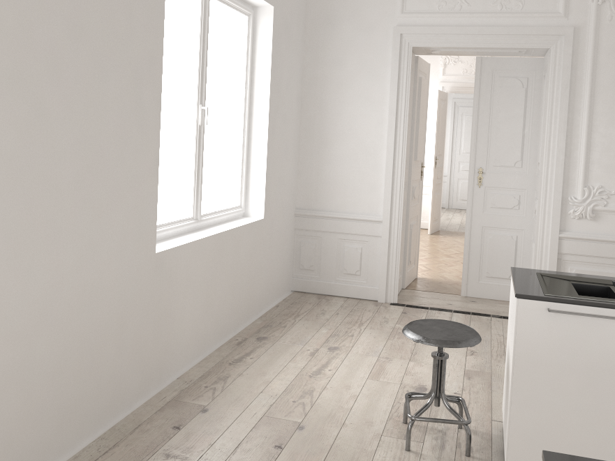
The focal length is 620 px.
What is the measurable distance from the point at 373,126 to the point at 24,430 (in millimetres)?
3978

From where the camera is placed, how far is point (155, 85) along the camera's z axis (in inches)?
132

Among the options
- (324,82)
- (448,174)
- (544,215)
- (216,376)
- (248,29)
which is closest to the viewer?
(216,376)

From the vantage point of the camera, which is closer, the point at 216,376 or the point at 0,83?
the point at 0,83

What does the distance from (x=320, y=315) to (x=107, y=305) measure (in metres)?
2.52

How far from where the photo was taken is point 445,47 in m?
5.51

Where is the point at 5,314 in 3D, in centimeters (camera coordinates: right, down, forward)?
(-119, 33, 251)

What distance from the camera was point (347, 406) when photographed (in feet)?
12.0

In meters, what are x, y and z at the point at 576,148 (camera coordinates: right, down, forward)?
(2.35, -0.71, 5.27)

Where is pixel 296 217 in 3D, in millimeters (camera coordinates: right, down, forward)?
(-108, -126, 6068)

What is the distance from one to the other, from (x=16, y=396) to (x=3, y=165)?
3.13 feet

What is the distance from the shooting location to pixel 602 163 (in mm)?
5233

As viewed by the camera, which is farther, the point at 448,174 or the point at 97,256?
the point at 448,174

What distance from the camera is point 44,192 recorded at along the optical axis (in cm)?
263

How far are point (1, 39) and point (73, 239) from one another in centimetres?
95

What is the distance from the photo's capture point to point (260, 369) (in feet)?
13.6

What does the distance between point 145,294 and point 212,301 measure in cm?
92

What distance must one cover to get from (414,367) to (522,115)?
9.57 feet

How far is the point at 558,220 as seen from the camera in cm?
535

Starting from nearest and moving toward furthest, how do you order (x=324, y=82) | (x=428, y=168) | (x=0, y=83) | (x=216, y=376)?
(x=0, y=83)
(x=216, y=376)
(x=324, y=82)
(x=428, y=168)

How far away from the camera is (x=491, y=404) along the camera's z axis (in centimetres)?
376

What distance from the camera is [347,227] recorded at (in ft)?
19.5

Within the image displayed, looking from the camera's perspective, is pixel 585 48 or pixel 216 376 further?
pixel 585 48
